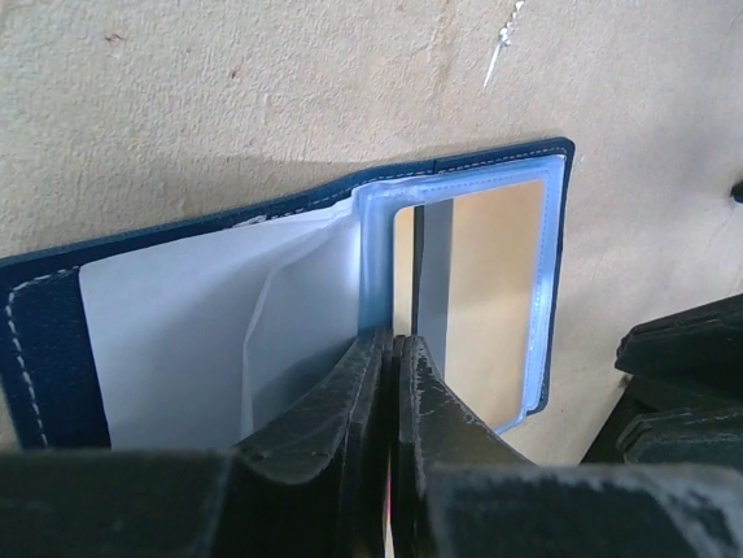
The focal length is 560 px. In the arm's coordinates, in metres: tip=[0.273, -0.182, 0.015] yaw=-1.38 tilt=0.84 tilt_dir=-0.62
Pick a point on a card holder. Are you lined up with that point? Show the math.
Card holder: at (169, 327)
Where the gripper would land, going straight down: (378, 334)
Error right in the picture ~ -0.053 m
Error up in the picture ~ 0.018 m
Picture right, in the arm's axes = (cos(yaw), sin(yaw)) = (cos(-1.38), sin(-1.38)) = (0.190, -0.982)
Picture up, in the arm's axes = (-sin(yaw), cos(yaw)) = (0.982, 0.190)
Move = error right * picture right + error up * picture up = -0.053 * (0.190, -0.982) + 0.018 * (0.982, 0.190) = (0.008, 0.055) m
Target = tip + move = (0.273, -0.182) + (0.008, 0.055) = (0.281, -0.127) m
Length of the move = sqrt(0.008**2 + 0.055**2) = 0.056 m
Lined up (within 0.02 m)? 0.056 >= 0.02, so no
